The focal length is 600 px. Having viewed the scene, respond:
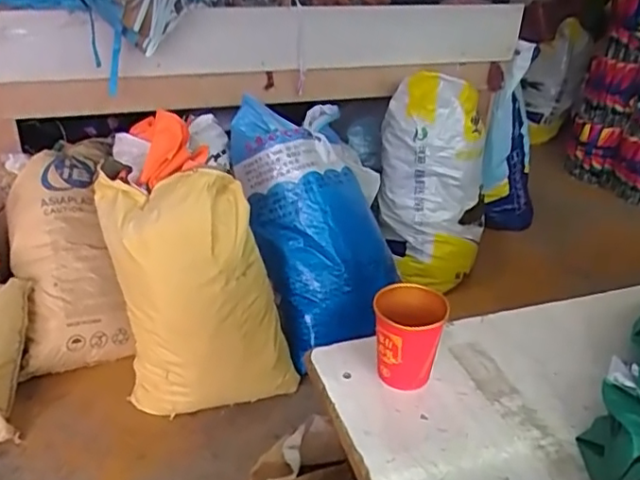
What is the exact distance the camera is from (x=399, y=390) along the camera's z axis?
0.587m

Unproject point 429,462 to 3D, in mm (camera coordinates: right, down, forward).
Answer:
(94, 192, 514)

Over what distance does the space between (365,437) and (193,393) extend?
97.9 cm

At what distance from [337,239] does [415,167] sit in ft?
1.508

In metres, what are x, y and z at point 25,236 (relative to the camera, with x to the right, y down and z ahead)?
(-0.804, -0.009, 1.634)

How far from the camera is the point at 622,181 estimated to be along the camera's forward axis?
2544mm

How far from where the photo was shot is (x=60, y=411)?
1557 millimetres

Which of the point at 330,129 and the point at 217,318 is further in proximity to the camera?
the point at 330,129

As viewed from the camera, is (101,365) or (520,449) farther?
(101,365)

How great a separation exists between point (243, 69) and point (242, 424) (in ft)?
3.612

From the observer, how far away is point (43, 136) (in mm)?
1810

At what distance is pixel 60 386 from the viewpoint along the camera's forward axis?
1641 mm

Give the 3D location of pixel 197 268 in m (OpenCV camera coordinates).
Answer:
(-0.280, 0.066, 1.361)

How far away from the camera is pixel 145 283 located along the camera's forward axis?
1.362 meters

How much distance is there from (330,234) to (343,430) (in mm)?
1101

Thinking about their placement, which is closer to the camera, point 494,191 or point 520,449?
point 520,449

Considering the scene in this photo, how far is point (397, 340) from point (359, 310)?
41.36 inches

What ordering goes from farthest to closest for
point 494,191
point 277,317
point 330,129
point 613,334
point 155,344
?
point 494,191, point 330,129, point 277,317, point 155,344, point 613,334

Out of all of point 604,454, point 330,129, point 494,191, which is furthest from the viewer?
point 494,191

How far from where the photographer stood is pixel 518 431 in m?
0.547

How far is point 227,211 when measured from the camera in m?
1.425

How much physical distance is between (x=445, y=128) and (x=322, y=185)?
43.2 centimetres

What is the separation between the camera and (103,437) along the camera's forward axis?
1.479 metres
